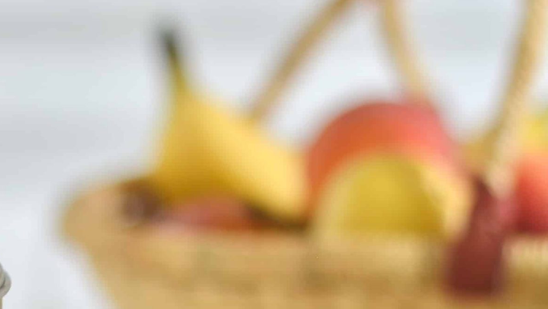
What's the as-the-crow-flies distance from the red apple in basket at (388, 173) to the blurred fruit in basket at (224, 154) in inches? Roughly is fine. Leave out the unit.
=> 5
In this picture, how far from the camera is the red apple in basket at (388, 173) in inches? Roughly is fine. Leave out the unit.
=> 40
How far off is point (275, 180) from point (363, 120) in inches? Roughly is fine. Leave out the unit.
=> 3
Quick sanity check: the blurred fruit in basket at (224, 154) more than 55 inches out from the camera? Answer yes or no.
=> No.
